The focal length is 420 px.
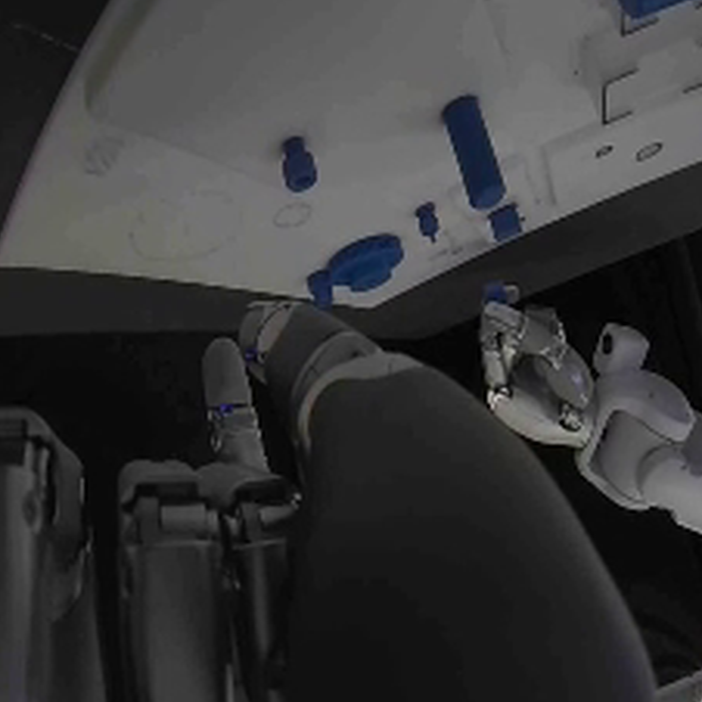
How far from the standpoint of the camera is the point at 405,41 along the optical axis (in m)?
0.13

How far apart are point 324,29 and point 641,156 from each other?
27.8 cm

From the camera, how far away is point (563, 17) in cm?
14.8

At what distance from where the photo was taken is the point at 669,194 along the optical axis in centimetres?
38.9

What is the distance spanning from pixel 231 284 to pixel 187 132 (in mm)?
178

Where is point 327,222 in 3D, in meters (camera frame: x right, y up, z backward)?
(-0.015, 0.068, -0.270)

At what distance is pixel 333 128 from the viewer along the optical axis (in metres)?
0.16

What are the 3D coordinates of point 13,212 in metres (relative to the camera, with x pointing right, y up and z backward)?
(-0.148, 0.055, -0.147)

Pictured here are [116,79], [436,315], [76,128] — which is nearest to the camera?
[116,79]

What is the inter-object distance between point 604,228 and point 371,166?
414 mm

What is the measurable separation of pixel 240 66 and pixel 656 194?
46.1cm

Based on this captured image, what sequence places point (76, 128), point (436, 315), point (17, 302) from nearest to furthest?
point (76, 128) < point (17, 302) < point (436, 315)

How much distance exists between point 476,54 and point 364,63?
4.5 cm

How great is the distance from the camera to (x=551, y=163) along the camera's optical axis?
0.842ft

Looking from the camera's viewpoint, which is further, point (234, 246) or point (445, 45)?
point (234, 246)

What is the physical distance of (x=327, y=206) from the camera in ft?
0.82

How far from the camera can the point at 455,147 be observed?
0.553 ft

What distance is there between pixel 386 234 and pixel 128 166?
0.20 meters

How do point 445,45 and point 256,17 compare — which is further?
point 445,45

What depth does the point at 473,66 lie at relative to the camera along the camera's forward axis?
0.15 m

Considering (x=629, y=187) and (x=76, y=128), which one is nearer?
(x=76, y=128)

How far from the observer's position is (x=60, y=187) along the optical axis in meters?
0.15

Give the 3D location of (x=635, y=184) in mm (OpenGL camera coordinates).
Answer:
(264, 131, -333)
